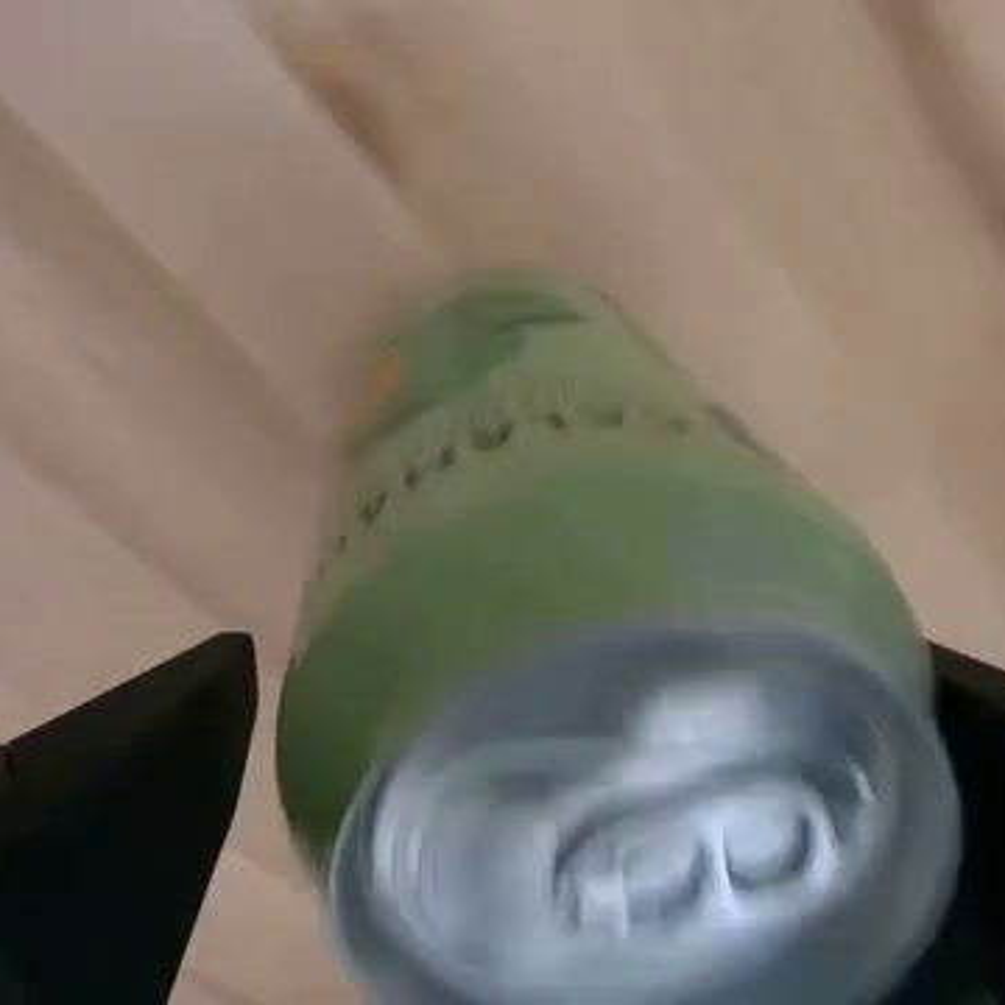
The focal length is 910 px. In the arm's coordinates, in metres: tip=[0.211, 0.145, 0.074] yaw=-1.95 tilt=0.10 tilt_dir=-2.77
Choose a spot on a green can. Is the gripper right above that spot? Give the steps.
Green can: pixel (615, 783)
Going straight down, the gripper lands at: (568, 660)
Gap right in the image ~ -0.004 m
Gap up in the image ~ 0.017 m (measured parallel to the ground, though from here the point appears below the landing spot)
Image right, in the arm's axes = (cos(yaw), sin(yaw)) = (cos(-1.95), sin(-1.95)) = (-0.370, -0.929)
Image up, in the arm's axes = (-sin(yaw), cos(yaw)) = (0.929, -0.370)
Move = gap right * image right + gap up * image up = -0.004 * (-0.370, -0.929) + 0.017 * (0.929, -0.370) = (0.017, -0.003) m
Target = tip + move = (0.211, 0.145) + (0.017, -0.003) = (0.228, 0.142) m
Length of the move = sqrt(0.017**2 + (-0.003)**2) = 0.017 m
Lined up (within 0.02 m)? 0.017 < 0.02, so yes
